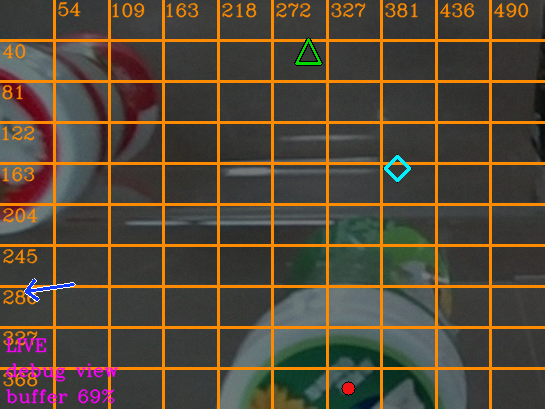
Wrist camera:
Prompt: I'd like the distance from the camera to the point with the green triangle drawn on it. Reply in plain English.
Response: About 0.389 meters.

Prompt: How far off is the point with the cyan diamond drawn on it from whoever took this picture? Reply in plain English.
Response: 0.391 meters, roughly.

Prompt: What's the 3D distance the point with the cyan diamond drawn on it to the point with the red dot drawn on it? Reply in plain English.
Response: Just about 0.228 meters.

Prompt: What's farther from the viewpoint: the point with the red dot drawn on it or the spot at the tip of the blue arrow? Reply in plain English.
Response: The spot at the tip of the blue arrow, by depth.

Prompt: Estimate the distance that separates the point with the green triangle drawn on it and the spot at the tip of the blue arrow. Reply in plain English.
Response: Straight line: 0.174 meters.

